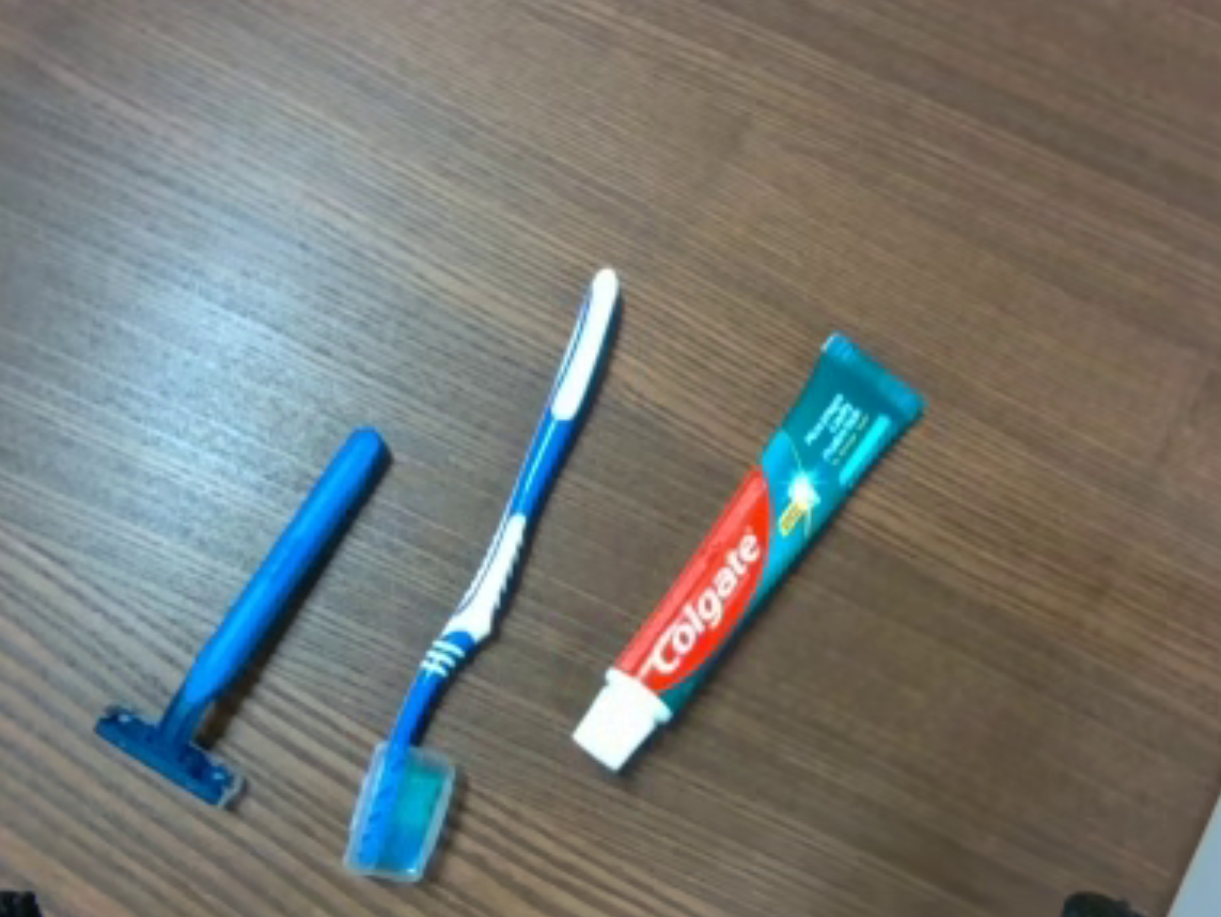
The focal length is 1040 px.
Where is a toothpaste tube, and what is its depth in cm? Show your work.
Position in the image: (854, 412)
Edges: (580, 742), (880, 369)
Apparent span = sqrt((880 - 580)^2 + (742 - 369)^2) = 479 px
Physical span ≈ 14.2 cm
Distance from the camera = focal length * physical span / apparent span = 1040 * 14.2 / 479 = 30.8 cm
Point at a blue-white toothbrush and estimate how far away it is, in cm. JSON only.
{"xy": [405, 796], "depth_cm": 28.4}
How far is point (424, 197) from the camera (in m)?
0.32
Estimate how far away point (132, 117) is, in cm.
31.7
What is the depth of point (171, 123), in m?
0.32
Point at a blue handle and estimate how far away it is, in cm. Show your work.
Position in the image: (341, 488)
Edges: (166, 738), (377, 436)
Apparent span = sqrt((377 - 166)^2 + (738 - 436)^2) = 368 px
Physical span ≈ 10.2 cm
Distance from the camera = focal length * physical span / apparent span = 1040 * 10.2 / 368 = 28.8 cm
